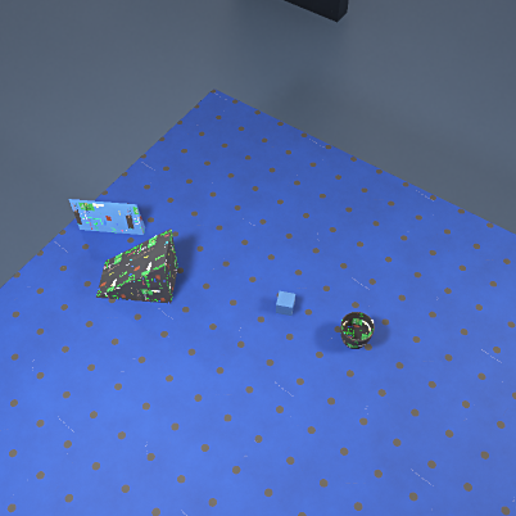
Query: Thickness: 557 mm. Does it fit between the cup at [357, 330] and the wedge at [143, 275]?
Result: no
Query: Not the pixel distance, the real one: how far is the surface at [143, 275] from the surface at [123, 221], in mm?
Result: ~144 mm
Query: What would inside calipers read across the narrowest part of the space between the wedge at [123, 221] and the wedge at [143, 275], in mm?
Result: ~58 mm
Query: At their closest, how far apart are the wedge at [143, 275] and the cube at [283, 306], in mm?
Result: ~161 mm
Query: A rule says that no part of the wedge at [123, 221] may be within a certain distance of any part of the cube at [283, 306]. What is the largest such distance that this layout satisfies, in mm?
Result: ~252 mm
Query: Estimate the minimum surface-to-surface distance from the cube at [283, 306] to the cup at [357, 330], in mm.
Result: ~75 mm
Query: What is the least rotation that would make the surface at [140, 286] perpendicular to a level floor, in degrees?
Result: ~0 degrees
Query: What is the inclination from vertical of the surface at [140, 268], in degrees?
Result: ~50 degrees
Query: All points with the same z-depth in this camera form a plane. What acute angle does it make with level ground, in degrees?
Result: ~35 degrees
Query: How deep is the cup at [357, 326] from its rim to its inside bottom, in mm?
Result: ~31 mm
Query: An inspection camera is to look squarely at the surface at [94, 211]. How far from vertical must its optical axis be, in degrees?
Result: ~90 degrees
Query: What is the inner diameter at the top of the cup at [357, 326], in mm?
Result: ~46 mm
